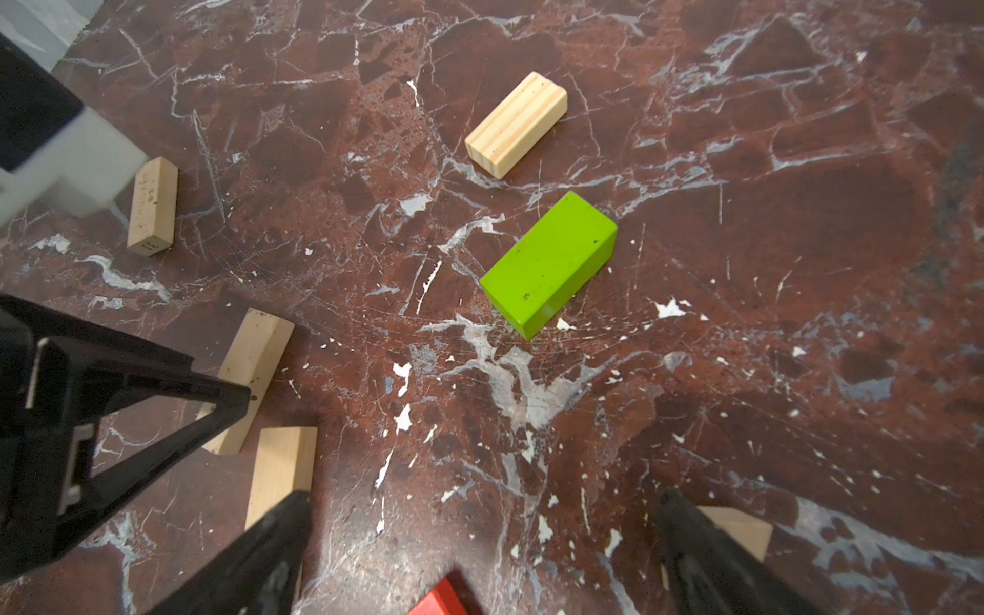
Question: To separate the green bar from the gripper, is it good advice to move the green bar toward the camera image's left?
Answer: No.

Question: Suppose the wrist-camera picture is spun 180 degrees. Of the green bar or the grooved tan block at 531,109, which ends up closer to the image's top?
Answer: The green bar.

